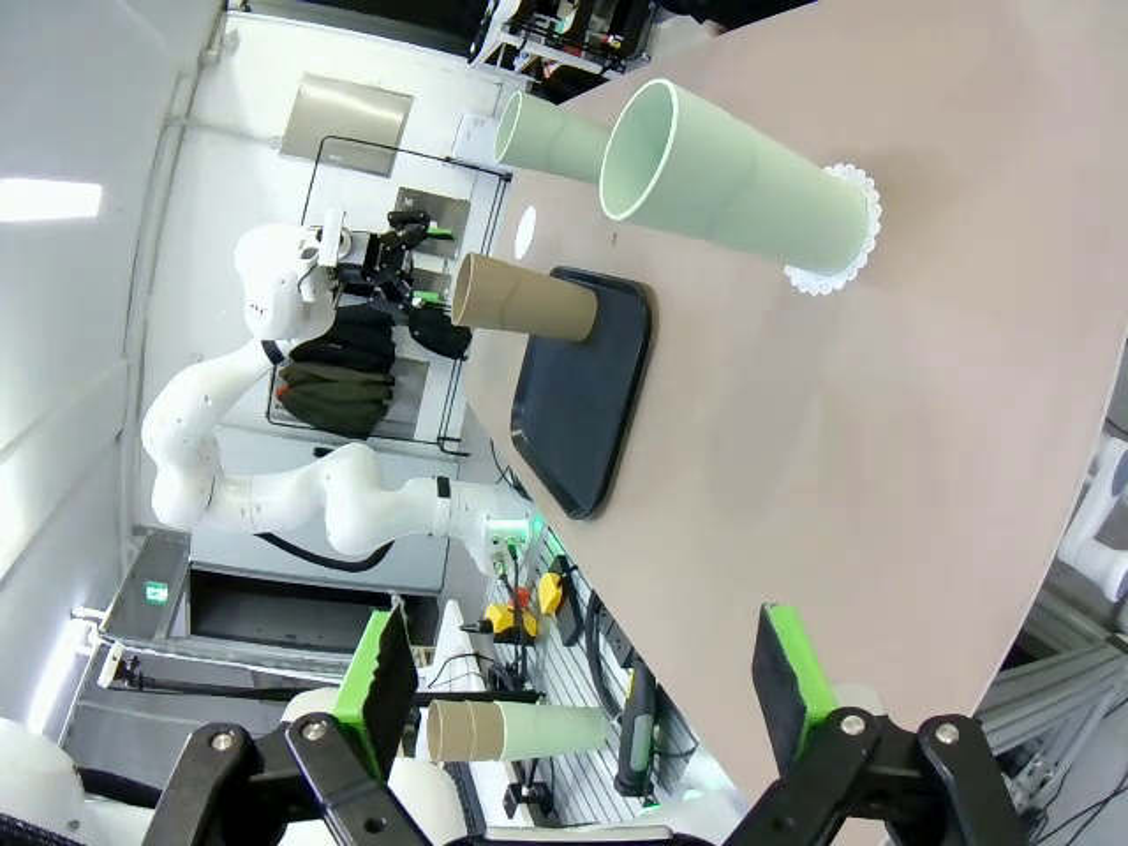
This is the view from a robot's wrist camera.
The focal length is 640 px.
| depth of the mint cup near (691, 171) | 310 millimetres |
| depth of the tan cup near (499, 295) | 685 millimetres |
| depth of the lacy white coaster | 415 millimetres |
| the tan cup near (499, 295) width, estimated | 68 millimetres |
| the tan cup near (499, 295) real-world length | 172 millimetres |
